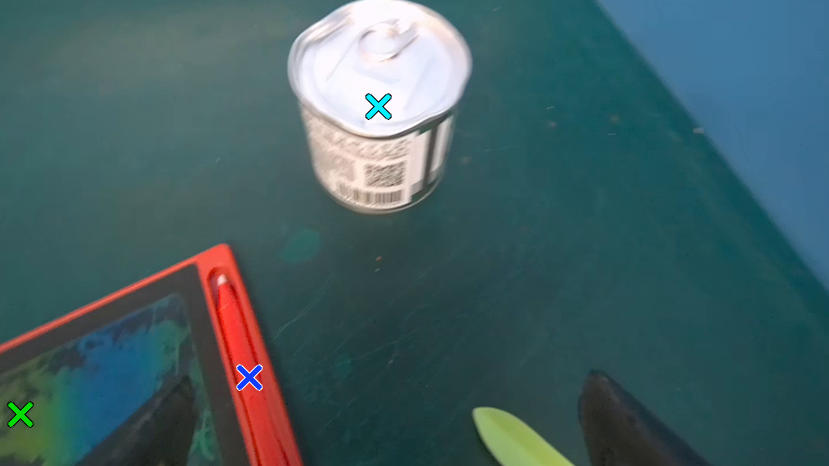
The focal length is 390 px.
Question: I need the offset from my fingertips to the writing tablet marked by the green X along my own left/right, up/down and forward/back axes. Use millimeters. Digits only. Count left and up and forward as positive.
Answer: (141, -57, 34)

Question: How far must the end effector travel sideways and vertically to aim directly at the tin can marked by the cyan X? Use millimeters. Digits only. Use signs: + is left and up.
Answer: (1, 40)

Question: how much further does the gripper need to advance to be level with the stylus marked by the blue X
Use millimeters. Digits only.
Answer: 47

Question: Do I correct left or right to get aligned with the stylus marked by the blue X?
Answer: left

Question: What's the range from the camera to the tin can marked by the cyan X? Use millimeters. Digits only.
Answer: 165

